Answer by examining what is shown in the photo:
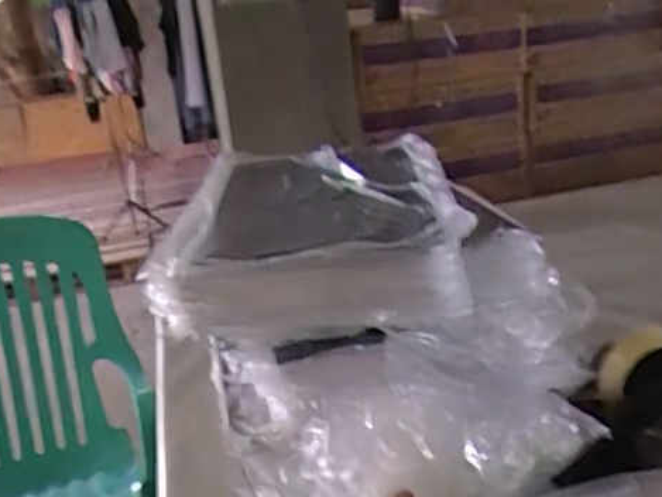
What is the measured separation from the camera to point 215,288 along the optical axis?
79.9 centimetres

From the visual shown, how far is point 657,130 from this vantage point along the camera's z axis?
210.0cm

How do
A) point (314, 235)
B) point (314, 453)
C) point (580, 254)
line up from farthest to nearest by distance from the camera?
point (580, 254), point (314, 235), point (314, 453)

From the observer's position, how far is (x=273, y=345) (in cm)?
82.7

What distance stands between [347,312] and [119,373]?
5.160ft

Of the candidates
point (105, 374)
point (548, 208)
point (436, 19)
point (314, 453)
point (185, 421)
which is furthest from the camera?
point (105, 374)

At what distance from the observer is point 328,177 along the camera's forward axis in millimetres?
1083

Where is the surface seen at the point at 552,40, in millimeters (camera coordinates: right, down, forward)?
(531, -499, 1889)

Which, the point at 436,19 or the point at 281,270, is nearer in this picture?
the point at 281,270

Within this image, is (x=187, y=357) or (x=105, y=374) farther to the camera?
(x=105, y=374)

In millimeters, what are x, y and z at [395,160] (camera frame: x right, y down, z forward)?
(87, -119, 1057)

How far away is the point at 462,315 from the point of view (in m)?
0.752

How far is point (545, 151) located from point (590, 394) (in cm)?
130.8

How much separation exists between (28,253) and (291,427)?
5.816 ft

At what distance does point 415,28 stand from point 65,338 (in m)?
1.360

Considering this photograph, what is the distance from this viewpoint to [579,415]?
672 millimetres

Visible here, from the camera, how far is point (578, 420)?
0.670 meters

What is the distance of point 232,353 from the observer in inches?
34.44

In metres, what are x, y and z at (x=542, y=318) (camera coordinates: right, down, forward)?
(0.200, 0.066, 0.743)

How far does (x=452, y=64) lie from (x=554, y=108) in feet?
1.107

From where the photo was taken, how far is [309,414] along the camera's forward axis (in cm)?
76.9

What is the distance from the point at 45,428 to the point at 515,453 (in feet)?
5.481

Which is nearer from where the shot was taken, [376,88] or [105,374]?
[376,88]
